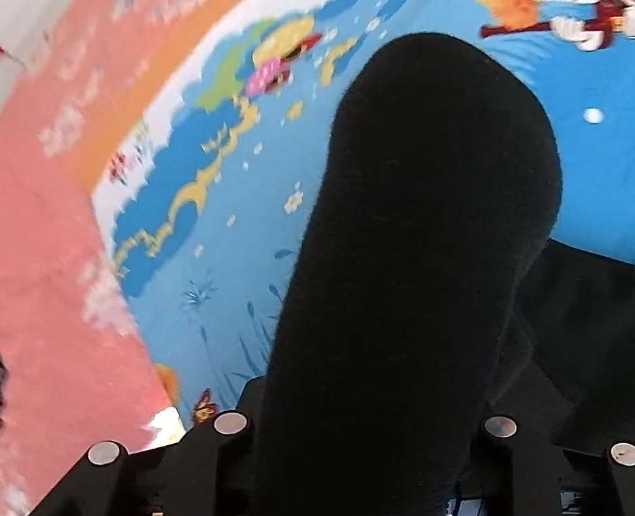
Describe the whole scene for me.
A long black sock-like item with a rounded end fills the middle of the view, in front of brightly printed fabric. The fabric is blue with cartoon figures and flowers, with a pink area on the left. Black gripper parts with round silver fasteners show along the bottom edge, and more dark fabric is at the right.
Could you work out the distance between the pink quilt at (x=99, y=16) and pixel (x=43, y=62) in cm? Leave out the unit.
36.6
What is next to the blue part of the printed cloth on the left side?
A pink area with pale patches is next to it, with a white and orange border between them in places.
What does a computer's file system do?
It organizes how files are stored, named and found on a storage device.
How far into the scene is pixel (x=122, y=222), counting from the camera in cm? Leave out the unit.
52.7
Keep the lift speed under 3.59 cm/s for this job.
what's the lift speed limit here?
3.59 cm/s
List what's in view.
black sock-like item, blue cartoon-print fabric, pink fabric, dark fabric, gripper parts
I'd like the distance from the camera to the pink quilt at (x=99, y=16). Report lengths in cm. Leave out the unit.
92.9
